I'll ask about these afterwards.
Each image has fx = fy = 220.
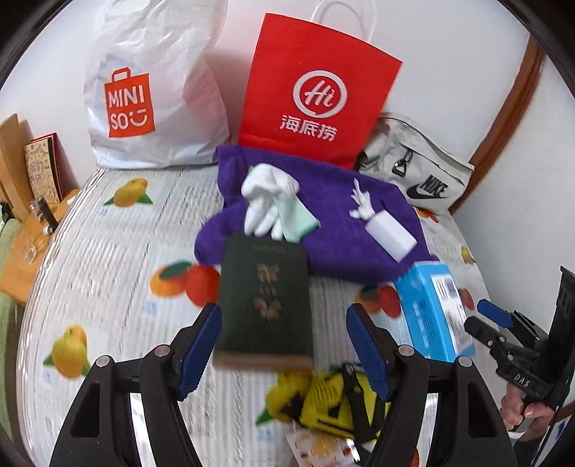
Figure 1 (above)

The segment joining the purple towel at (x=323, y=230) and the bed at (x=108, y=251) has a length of 30 centimetres.
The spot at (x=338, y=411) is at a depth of 16 centimetres.
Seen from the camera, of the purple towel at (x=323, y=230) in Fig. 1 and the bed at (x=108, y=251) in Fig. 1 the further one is the purple towel.
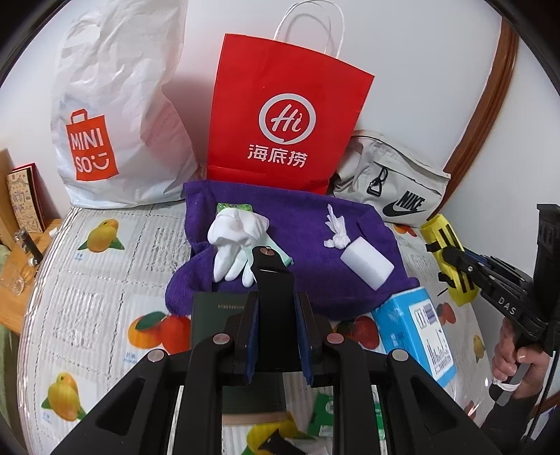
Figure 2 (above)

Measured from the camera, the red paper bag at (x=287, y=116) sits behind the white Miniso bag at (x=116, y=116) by 12 centimetres.
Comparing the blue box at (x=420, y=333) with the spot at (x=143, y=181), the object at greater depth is the spot at (x=143, y=181).
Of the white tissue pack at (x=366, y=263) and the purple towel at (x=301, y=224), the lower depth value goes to the white tissue pack.
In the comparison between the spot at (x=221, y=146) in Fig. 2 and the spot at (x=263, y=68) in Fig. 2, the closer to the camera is the spot at (x=263, y=68) in Fig. 2.
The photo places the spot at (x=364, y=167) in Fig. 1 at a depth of 44 centimetres.
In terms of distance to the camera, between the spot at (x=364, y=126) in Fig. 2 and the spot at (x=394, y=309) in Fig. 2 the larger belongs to the spot at (x=364, y=126) in Fig. 2.
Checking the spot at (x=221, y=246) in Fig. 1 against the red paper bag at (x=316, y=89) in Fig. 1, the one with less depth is the spot at (x=221, y=246) in Fig. 1.
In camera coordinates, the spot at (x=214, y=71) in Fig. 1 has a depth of 31 centimetres.
